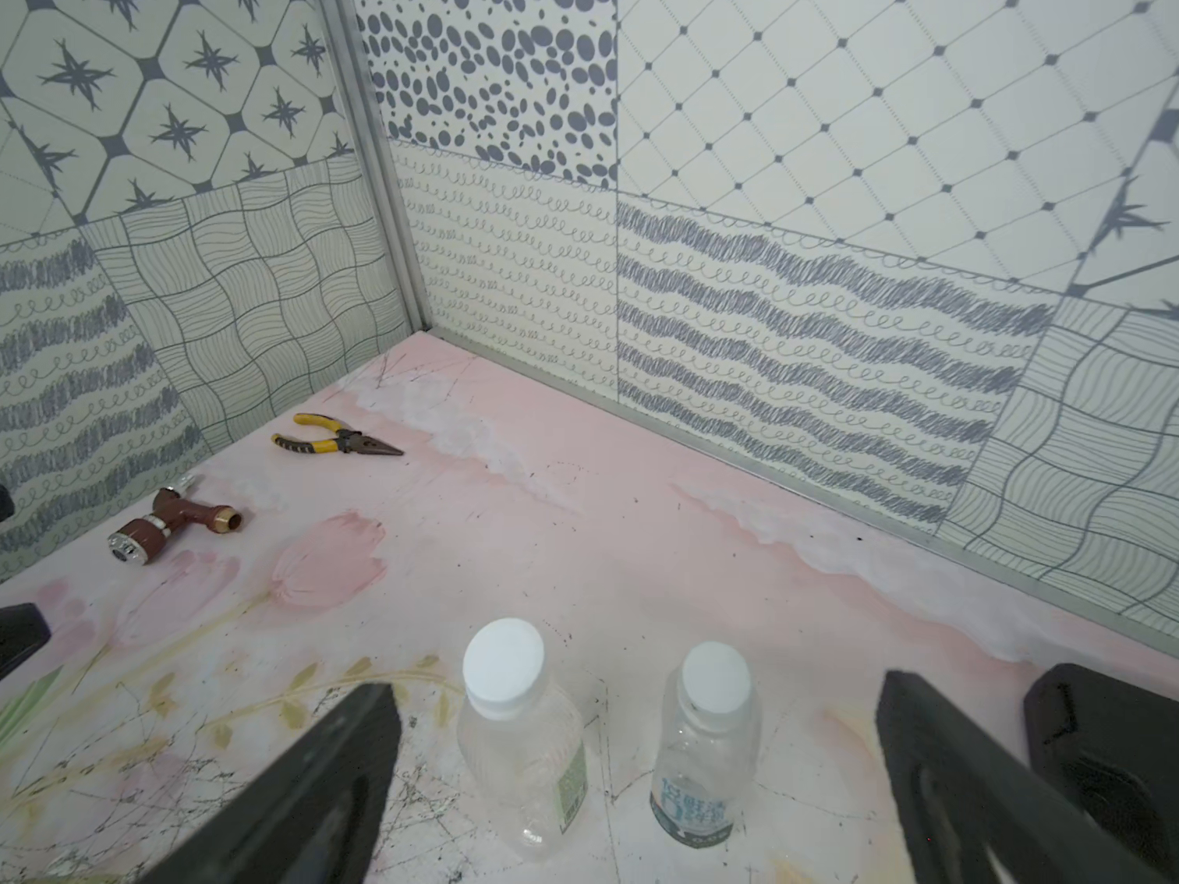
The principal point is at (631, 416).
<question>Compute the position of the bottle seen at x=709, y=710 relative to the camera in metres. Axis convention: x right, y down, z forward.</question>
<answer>(0.041, 0.149, 0.274)</answer>
